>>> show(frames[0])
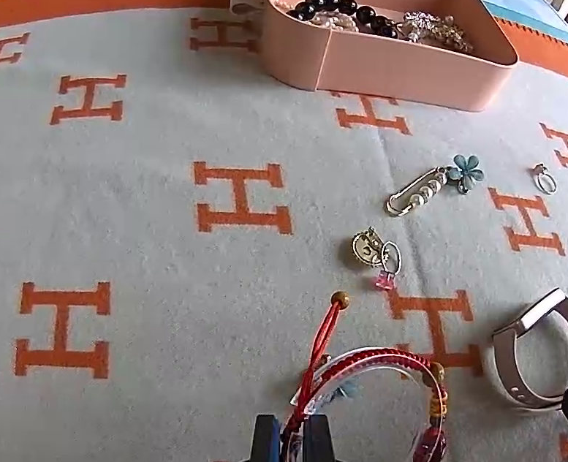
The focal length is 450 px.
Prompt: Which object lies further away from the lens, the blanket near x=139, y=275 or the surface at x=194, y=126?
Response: the surface at x=194, y=126

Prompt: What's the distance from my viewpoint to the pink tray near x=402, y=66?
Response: 10.4 inches

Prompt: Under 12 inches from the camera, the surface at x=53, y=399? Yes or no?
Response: yes

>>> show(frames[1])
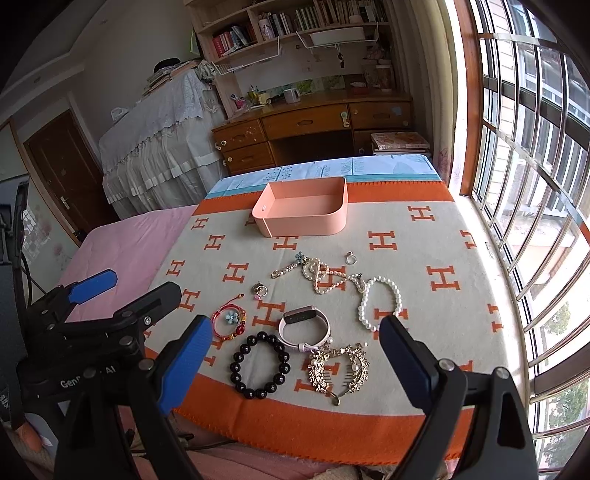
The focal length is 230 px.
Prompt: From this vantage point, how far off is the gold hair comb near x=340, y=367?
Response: 9.7 inches

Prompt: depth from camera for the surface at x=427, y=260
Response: 12.2 inches

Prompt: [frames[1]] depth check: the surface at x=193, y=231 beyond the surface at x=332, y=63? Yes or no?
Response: no

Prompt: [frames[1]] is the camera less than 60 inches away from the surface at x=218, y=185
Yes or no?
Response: yes

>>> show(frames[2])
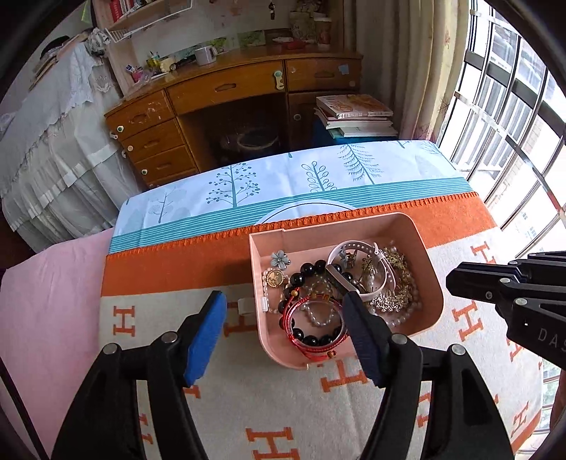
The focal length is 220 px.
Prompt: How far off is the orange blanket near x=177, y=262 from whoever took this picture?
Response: 10.4 inches

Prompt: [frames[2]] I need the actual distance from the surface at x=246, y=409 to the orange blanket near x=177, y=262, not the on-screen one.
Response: 7.8 inches

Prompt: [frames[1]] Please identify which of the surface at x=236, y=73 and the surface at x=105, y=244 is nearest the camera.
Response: the surface at x=105, y=244

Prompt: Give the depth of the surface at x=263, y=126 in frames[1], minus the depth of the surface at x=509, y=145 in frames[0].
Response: 33.8 inches

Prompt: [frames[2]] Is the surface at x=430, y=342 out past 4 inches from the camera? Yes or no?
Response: yes

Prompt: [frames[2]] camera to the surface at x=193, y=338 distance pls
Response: 3.0 inches

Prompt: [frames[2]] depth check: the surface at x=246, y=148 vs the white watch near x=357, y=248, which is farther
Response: the surface at x=246, y=148

